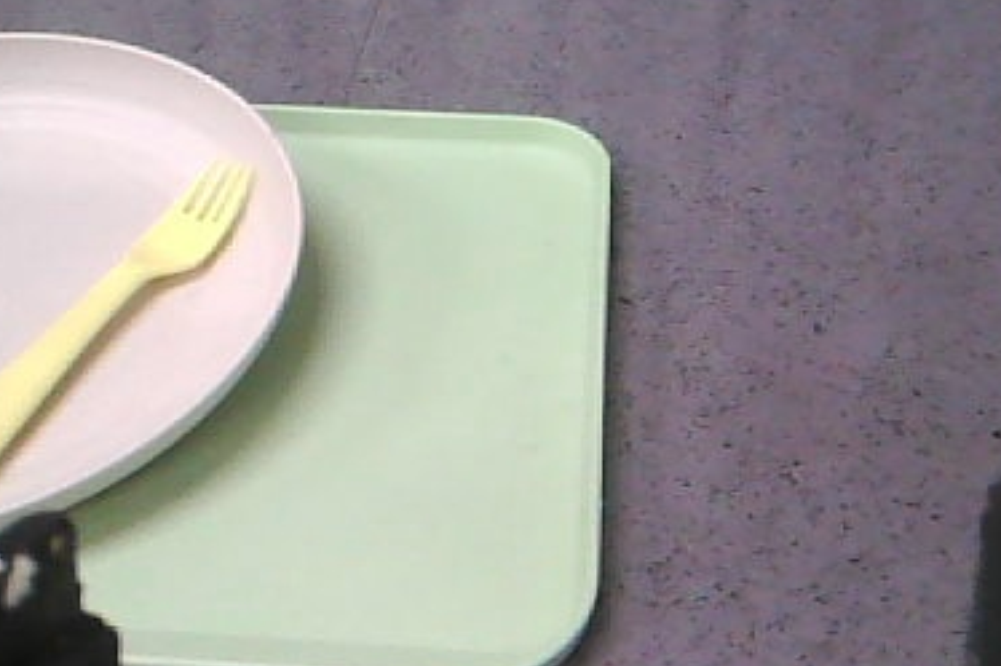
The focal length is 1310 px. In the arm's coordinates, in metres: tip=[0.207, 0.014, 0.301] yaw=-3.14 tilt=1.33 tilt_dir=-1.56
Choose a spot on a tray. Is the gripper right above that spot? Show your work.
Tray: at (376, 522)
Spot straight below the gripper: below the picture
Gap right in the picture ≈ -0.050 m
Gap up in the picture ≈ 0.184 m
Picture right, in the arm's axes = (cos(yaw), sin(yaw)) = (cos(-3.14), sin(-3.14)) = (-1.000, -0.002)
Picture up, in the arm's axes = (-sin(yaw), cos(yaw)) = (0.002, -1.000)
Move = gap right × picture right + gap up × picture up = -0.050 × (-1.000, -0.002) + 0.184 × (0.002, -1.000) = (0.050, -0.184) m
New position = tip + move = (0.207, 0.014) + (0.050, -0.184) = (0.257, -0.170) m
Distance to move = √(0.050² + (-0.184)²) = 0.191 m
Lined up (within 0.02 m)? 0.191 ≥ 0.02, so no
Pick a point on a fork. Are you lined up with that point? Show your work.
Fork: at (199, 220)
Spot straight below the gripper: below the picture
Gap right in the picture ≈ -0.126 m
Gap up in the picture ≈ 0.326 m
Picture right, in the arm's axes = (cos(yaw), sin(yaw)) = (cos(-3.14), sin(-3.14)) = (-1.000, -0.002)
Picture up, in the arm's axes = (-sin(yaw), cos(yaw)) = (0.002, -1.000)
Move = gap right × picture right + gap up × picture up = -0.126 × (-1.000, -0.002) + 0.326 × (0.002, -1.000) = (0.127, -0.326) m
New position = tip + move = (0.207, 0.014) + (0.127, -0.326) = (0.334, -0.312) m
Distance to move = √(0.127² + (-0.326)²) = 0.350 m
Lined up (within 0.02 m)? 0.350 ≥ 0.02, so no
